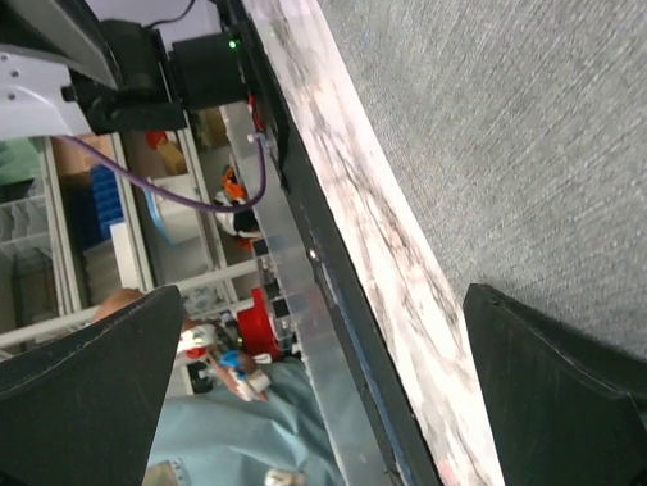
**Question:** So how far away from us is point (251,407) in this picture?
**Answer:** About 1075 mm from the camera.

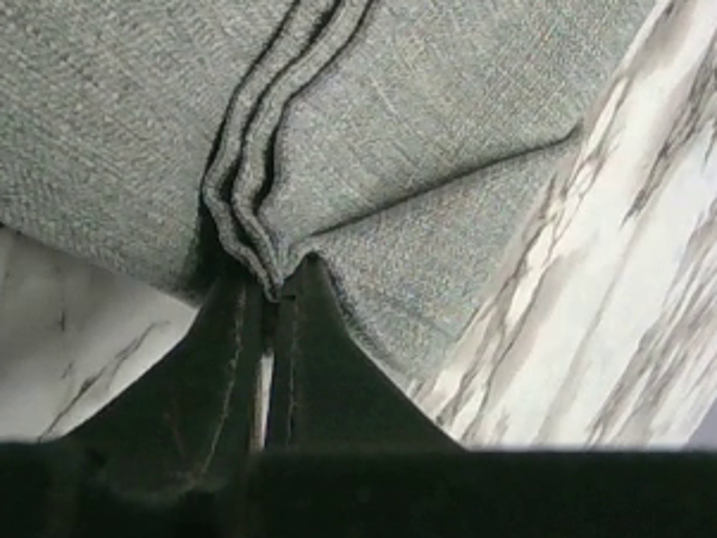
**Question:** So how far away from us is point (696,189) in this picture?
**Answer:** About 348 mm from the camera.

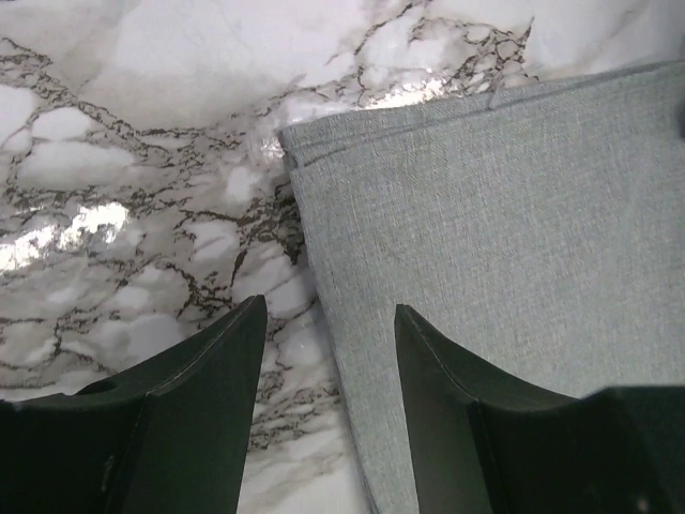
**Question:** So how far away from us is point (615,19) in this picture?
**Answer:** About 227 mm from the camera.

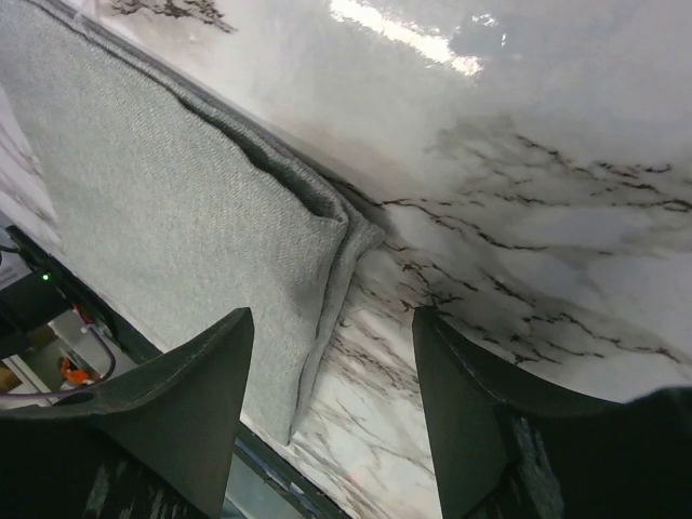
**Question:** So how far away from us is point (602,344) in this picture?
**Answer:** About 113 mm from the camera.

